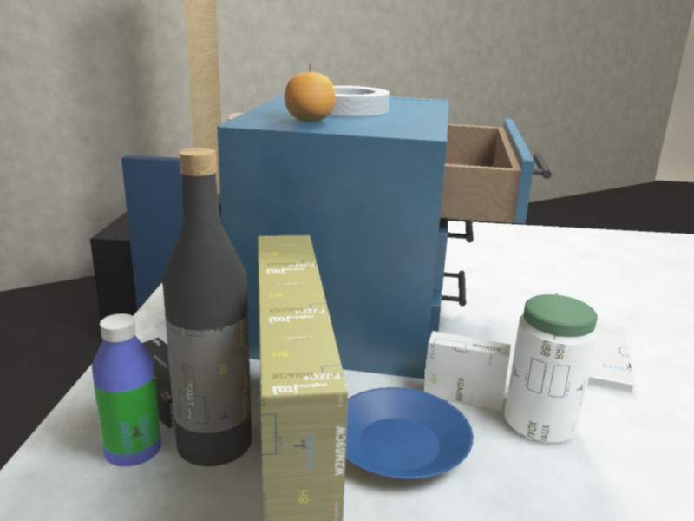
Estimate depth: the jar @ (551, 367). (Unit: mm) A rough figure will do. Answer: 614 mm.
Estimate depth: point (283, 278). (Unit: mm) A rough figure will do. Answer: 556 mm.
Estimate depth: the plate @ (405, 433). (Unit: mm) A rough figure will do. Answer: 654 mm.
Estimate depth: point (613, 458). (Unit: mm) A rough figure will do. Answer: 633 mm.
